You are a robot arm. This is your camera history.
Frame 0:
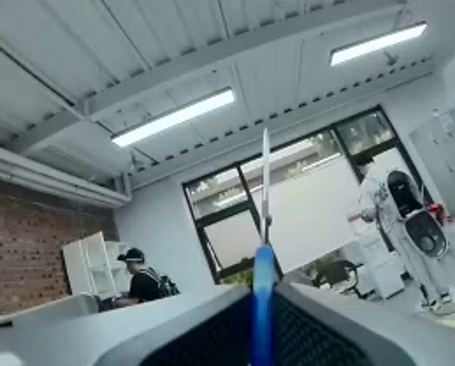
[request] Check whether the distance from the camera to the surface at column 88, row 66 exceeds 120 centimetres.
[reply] Yes.
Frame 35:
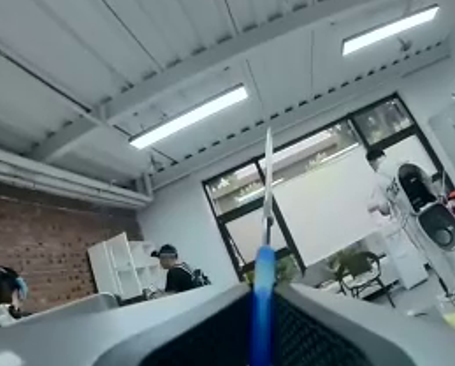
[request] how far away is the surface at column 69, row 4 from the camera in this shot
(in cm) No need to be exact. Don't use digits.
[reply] One hundred twenty-nine centimetres.
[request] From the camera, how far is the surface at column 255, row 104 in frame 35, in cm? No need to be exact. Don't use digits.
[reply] Three hundred seventeen centimetres.
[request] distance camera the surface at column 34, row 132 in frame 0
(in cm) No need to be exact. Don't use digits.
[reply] Two hundred nineteen centimetres.
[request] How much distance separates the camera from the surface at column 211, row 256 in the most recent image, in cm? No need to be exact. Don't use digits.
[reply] Three hundred eighty-three centimetres.
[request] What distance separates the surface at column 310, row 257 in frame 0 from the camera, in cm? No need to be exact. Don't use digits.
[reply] Three hundred fifty-seven centimetres.
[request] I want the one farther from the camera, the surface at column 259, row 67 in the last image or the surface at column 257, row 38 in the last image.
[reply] The surface at column 259, row 67 in the last image.
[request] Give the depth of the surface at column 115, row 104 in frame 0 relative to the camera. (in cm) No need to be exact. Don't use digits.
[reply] Two hundred nine centimetres.
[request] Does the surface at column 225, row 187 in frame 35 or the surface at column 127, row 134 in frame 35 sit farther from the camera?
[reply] The surface at column 225, row 187 in frame 35.
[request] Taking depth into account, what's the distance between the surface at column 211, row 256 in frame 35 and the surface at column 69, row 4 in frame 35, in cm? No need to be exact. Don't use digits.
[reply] Three hundred thirty-eight centimetres.
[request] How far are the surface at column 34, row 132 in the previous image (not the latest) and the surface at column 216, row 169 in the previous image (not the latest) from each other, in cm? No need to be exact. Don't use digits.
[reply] Two hundred forty-five centimetres.
